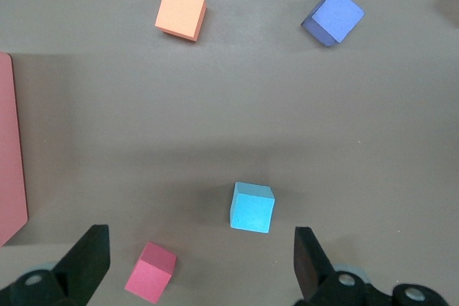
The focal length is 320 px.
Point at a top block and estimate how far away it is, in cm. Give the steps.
Location: (336, 14)
Opposite edges: (318, 5), (348, 32)
Span in pixels = sqrt((348 - 318)**2 + (32 - 5)**2) = 40 px
Physical span ~ 6.0 cm
Distance from the camera = focal length * physical span / span in pixels = 320 * 6.0 / 40 = 48.0 cm
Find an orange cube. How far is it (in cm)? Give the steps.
Location: (182, 9)
Opposite edges: (160, 8), (202, 20)
Span in pixels = sqrt((202 - 160)**2 + (20 - 8)**2) = 44 px
Physical span ~ 6.3 cm
Distance from the camera = focal length * physical span / span in pixels = 320 * 6.3 / 44 = 45.8 cm
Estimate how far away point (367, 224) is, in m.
0.566
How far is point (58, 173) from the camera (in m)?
0.544
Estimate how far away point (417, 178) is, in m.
0.557
